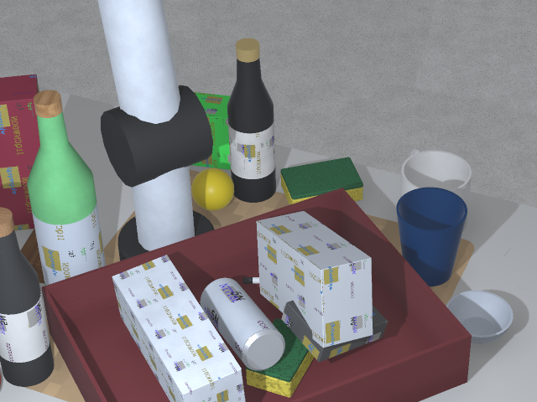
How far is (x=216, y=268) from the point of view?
168.0cm

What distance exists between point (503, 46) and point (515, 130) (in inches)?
14.88

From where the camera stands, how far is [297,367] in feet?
4.988

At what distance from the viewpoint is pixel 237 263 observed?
1692 mm

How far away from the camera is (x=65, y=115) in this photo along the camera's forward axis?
1977mm

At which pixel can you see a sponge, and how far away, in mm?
(321, 180), 1794 mm

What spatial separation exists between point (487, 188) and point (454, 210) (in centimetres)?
147.1

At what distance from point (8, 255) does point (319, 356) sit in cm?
36.3

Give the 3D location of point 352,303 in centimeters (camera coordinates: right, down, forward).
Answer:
(9.4, 11.4, 149.8)

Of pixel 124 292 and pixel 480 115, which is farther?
pixel 480 115

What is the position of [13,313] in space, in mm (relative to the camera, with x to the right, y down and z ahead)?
(-281, 124, 1482)

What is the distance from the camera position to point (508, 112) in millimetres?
3331

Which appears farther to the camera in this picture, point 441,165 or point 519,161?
point 519,161

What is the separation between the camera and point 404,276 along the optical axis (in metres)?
1.603

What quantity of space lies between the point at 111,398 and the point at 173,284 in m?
0.149

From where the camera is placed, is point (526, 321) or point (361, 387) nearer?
point (361, 387)

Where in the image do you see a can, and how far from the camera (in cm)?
(242,324), 151.1 cm

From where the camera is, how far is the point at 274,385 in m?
1.522

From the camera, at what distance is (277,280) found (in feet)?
5.201
